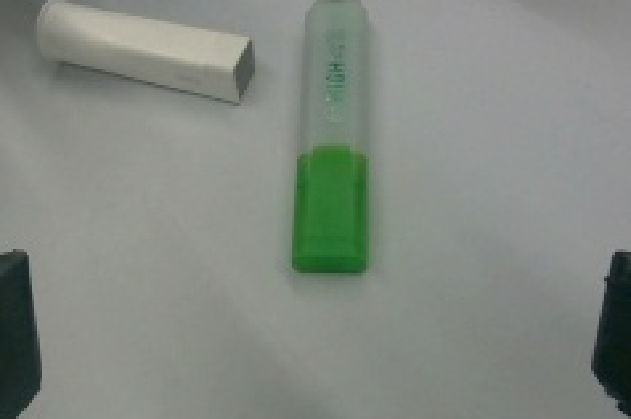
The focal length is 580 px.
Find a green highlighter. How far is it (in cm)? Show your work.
Position in the image: (330, 221)
Opposite edges: (303, 136), (364, 136)
Apparent size = 364 − 303 = 61 px
Actual size ≈ 2.1 cm
Depth = focal length × actual size / apparent size = 580 × 2.1 / 61 = 20.0 cm
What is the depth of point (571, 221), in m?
0.186
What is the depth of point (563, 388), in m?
0.160
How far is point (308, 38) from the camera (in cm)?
22.8
